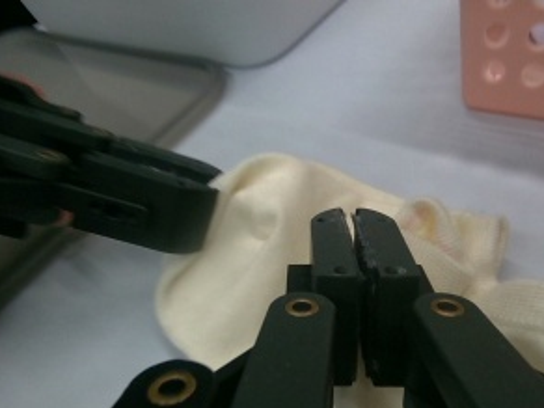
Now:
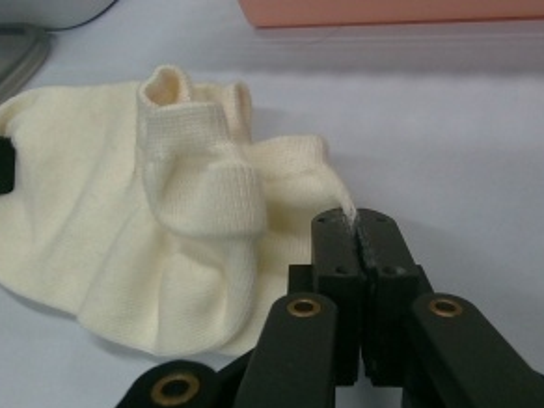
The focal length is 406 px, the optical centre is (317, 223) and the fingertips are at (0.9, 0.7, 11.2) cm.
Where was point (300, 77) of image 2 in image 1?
[539, 181]
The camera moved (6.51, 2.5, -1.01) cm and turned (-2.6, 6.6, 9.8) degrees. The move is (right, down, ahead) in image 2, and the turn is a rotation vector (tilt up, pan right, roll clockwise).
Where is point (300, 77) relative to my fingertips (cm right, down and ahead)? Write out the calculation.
Same point in image 1: (539, 181)
Lens distortion: small
Without the rotation = (539, 181) rotated by (2.6, -6.6, -9.8) degrees = (472, 133)
Shift in x = 472 - 300 = 172 px
Pixels from centre = 472 - 317 = 155 px
Depth = (focal length * move right - pixels from centre * move ahead) / shift = (406 * 6.51 - 155 * (-1.01)) / 172 = (2643.06 - (-156.55)) / 172 = 2799.61 / 172 = 16.3 cm
Right of the camera = (x - centre x) * depth / focal length = (300 - 317) * 16.3 / 406 = -0.7 cm
Down from the camera = (y - centre y) * depth / focal length = (77 - 223) * 16.3 / 406 = -5.9 cm
From the fingertips = (right, down, depth) - fingertips = (-0.7, -5.9, 16.3) - (0.9, 0.7, 11.2) = (-1.6, -6.6, 5.1) cm
If I closed now, would that point be between the fingertips? no
